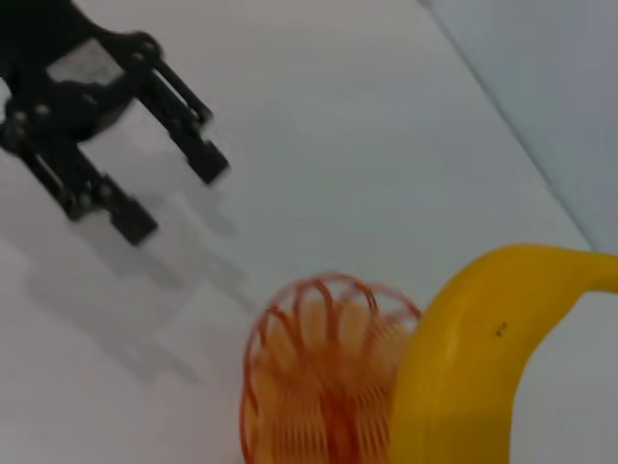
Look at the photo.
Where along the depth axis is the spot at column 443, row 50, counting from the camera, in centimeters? 60
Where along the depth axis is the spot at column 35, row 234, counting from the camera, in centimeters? 34
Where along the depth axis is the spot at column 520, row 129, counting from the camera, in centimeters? 54
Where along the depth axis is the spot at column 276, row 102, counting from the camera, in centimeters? 48
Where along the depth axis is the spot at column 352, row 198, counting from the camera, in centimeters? 43
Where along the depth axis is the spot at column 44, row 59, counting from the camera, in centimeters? 25
